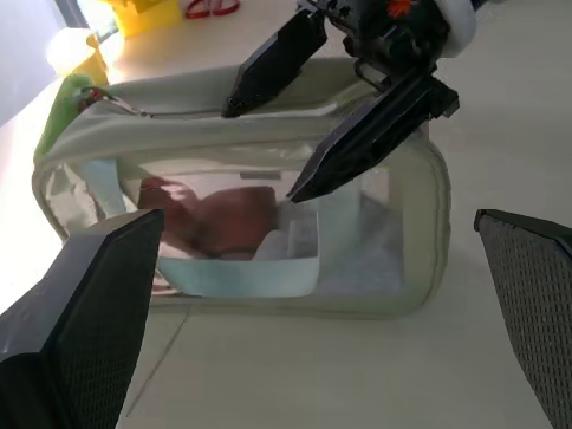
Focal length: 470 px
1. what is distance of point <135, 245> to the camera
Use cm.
~8.2 cm
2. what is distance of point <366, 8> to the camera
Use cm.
~20.9 cm
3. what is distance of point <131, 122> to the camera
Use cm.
~26.4 cm
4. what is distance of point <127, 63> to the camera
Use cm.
~66.5 cm
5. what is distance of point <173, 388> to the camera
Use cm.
~31.4 cm
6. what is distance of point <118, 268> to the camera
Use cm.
~7.5 cm
